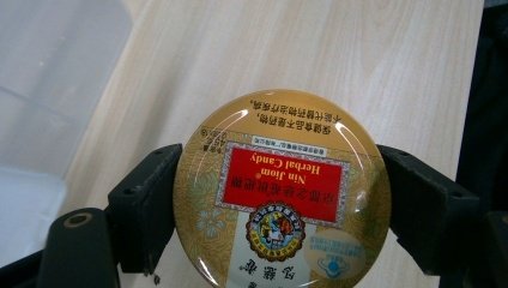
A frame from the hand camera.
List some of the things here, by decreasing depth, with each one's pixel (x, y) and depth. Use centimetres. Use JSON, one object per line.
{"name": "clear plastic container", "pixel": [58, 59], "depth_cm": 17.1}
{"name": "clear plastic container", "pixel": [30, 202], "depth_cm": 15.3}

